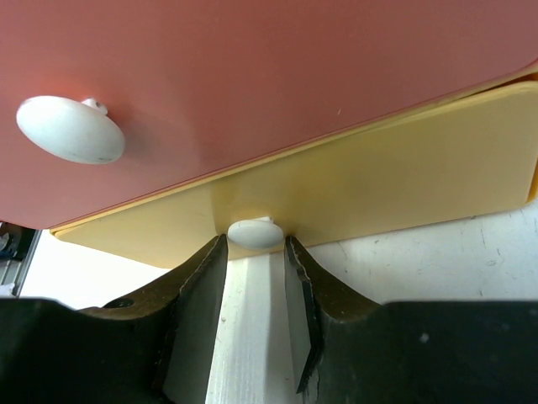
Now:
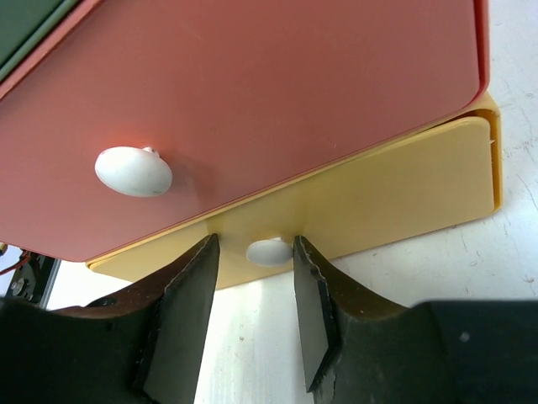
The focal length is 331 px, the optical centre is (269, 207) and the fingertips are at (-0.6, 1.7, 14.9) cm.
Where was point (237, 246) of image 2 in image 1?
[218, 223]
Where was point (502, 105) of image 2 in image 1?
out of view
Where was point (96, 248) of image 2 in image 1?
[56, 215]
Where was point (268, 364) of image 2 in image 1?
[249, 351]
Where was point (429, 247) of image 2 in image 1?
[441, 239]
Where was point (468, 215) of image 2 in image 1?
[493, 206]
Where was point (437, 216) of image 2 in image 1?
[456, 206]
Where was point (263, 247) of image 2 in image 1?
[249, 229]
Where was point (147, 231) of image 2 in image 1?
[110, 201]
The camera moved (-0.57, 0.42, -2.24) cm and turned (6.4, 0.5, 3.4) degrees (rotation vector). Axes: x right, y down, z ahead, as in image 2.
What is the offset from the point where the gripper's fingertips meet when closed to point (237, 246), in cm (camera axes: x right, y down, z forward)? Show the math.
In image 1: (218, 223)
Lens distortion: small
With the camera's turn undone = (218, 223) rotated by (-6.4, -0.5, -3.4) degrees = (217, 264)
Disparity in x = 217 - 237 = -20 px
Pixels from centre = 217 - 269 = -52 px
Depth = (focal length * move right - pixels from centre * move ahead) / disparity = (331 * (-0.57) - (-52) * (-2.24)) / (-20) = (-188.67 - 116.48) / (-20) = -305.15 / (-20) = 15.3 cm
Right of the camera = (x - centre x) * depth / focal length = (237 - 269) * 15.3 / 331 = -1.5 cm
Down from the camera = (y - centre y) * depth / focal length = (246 - 207) * 15.3 / 331 = 1.8 cm
From the fingertips = (right, down, depth) - fingertips = (-1.5, 1.8, 15.3) - (-0.6, 1.7, 14.9) = (-0.9, 0.1, 0.4) cm
Between the fingers? yes
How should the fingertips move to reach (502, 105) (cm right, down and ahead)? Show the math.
In image 1: out of view, so can't triangulate
Depth: about 15.9 cm
Right of the camera: about 11.4 cm
Down from the camera: about -4.9 cm
From the fingertips = (right, down, depth) - fingertips = (11.4, -4.9, 15.9) - (-0.6, 1.7, 14.9) = (12.0, -6.6, 1.0) cm
Between the fingers? no
